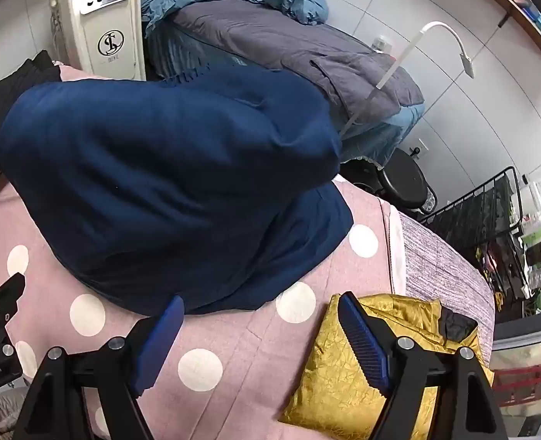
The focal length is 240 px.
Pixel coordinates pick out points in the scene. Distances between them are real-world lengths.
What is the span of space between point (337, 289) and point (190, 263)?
0.948 ft

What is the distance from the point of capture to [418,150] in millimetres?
1146

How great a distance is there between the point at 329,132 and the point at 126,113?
0.122 meters

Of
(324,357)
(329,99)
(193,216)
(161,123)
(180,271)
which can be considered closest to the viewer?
(161,123)

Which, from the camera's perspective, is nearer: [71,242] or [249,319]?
[71,242]

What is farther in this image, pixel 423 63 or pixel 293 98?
pixel 423 63

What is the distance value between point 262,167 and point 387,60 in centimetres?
106.6

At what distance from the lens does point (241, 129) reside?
125 mm

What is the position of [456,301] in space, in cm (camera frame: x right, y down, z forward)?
(47.2, 19.3, 43.7)

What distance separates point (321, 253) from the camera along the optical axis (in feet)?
1.300

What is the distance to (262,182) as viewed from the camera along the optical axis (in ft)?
0.493

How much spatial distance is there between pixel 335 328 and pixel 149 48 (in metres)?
1.811

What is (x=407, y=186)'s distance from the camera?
953mm

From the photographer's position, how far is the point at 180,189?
14.4 centimetres

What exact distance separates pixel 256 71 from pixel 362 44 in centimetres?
117.4

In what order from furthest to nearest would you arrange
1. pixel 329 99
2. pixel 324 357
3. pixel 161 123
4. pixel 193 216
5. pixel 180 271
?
pixel 329 99
pixel 324 357
pixel 180 271
pixel 193 216
pixel 161 123

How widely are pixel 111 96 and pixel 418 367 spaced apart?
209 mm

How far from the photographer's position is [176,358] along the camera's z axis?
0.297 m

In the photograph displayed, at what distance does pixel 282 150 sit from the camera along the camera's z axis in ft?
0.414

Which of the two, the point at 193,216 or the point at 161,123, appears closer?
the point at 161,123

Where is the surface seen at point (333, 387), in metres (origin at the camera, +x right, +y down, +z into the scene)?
(0.096, 0.243, 0.278)

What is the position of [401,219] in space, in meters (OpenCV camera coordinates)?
(0.317, -0.004, 0.516)

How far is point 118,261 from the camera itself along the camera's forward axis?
184 millimetres
